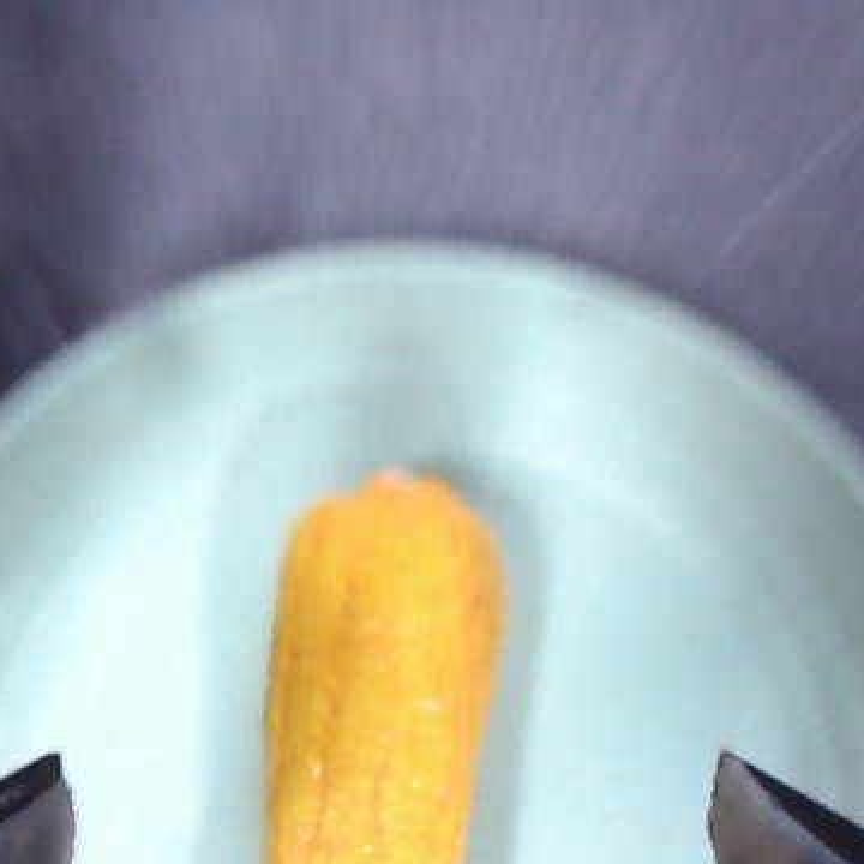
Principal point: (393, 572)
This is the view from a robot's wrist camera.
(1) Describe the corn's position with the gripper's fingertips as the reference point: three values x, y, z in inches, camera axes x right, y down, z forward.
Solution: (-0.1, 0.3, 1.4)
